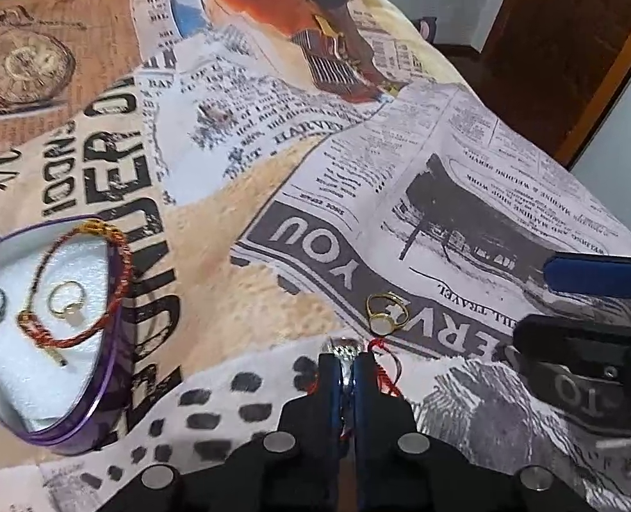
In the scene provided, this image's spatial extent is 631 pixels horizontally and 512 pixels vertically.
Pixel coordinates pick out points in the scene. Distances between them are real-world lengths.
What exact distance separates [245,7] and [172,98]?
0.339m

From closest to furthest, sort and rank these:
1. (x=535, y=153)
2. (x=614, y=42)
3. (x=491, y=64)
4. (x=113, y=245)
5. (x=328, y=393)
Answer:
(x=328, y=393), (x=113, y=245), (x=535, y=153), (x=614, y=42), (x=491, y=64)

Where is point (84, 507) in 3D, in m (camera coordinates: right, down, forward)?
(-0.096, 0.099, 0.114)

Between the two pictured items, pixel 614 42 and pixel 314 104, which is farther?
pixel 614 42

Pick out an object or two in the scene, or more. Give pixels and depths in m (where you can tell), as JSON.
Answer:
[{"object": "purple tin", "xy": [92, 405], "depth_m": 0.122}, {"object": "red-corded charm", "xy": [345, 351]}]

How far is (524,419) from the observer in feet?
0.401

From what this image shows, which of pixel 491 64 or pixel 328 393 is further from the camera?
pixel 491 64

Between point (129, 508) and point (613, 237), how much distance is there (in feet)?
1.070

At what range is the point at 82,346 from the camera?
13.0 centimetres

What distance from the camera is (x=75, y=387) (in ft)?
0.403

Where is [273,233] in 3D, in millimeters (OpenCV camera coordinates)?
(-18, -10, 171)

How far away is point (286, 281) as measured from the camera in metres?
0.151

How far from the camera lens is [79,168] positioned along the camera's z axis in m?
0.205

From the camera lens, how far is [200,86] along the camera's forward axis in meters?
0.283

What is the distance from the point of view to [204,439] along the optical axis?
11.2cm

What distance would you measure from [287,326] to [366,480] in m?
0.076

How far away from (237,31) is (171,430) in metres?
0.390

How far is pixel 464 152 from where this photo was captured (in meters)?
0.276
